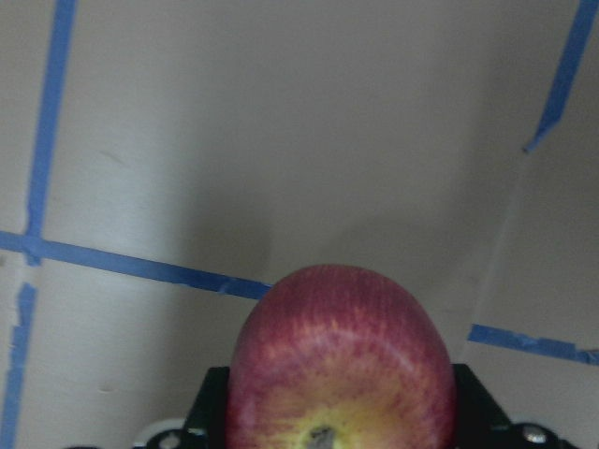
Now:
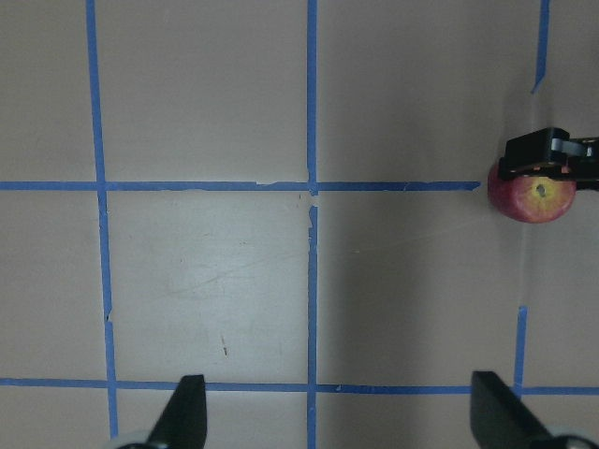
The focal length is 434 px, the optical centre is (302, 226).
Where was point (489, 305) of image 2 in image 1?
out of view
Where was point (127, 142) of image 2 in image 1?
out of view
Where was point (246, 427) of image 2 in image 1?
out of view
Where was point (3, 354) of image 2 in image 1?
out of view
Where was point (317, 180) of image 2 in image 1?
[49, 234]
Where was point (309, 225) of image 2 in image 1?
[23, 321]
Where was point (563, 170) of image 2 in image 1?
moved
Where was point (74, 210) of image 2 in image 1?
out of view
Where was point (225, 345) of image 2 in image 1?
out of view
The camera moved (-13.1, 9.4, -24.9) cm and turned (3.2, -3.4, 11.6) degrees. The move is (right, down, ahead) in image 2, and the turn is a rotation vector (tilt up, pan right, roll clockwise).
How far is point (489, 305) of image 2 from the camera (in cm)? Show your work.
Same point in image 1: out of view, so can't triangulate
Estimated depth ≈ 49.4 cm
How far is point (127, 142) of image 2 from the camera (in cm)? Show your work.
Same point in image 1: out of view, so can't triangulate
Estimated depth ≈ 48.3 cm
